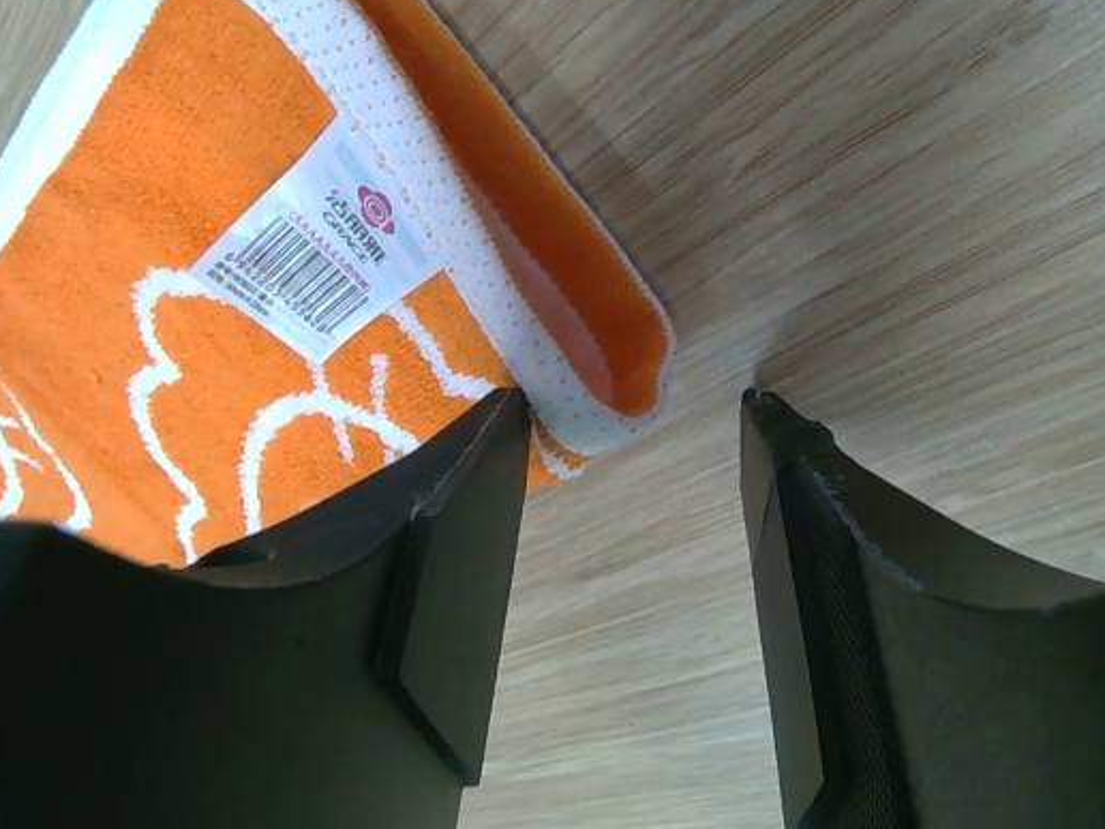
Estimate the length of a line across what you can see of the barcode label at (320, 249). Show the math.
Physical size ≈ 3.1 cm
Endpoints: (265, 195), (381, 310)
Size in the image = √((381 - 265)² + (310 - 195)²) = 163 px
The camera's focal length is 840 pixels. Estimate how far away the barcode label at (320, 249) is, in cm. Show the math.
Distance = focal length × physical size / size in the image = 840 × 3.1 / 163 = 16.0 cm
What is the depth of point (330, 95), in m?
0.145
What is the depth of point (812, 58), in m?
0.118
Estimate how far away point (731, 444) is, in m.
0.157
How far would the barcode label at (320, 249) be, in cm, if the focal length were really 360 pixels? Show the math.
Distance = focal length × physical size / size in the image = 360 × 3.1 / 163 = 6.8 cm
